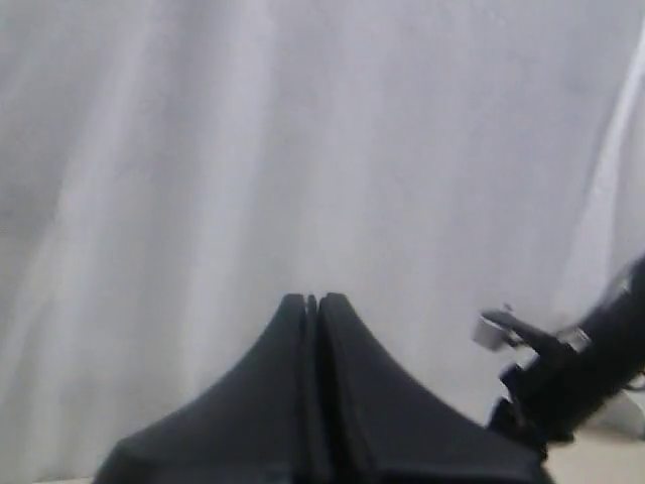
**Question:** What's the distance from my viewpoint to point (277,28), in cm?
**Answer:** 57.6 cm.

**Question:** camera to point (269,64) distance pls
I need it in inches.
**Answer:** 22.8 in.

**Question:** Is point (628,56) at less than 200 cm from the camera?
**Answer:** Yep.

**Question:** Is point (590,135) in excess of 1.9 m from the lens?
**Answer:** Nope.

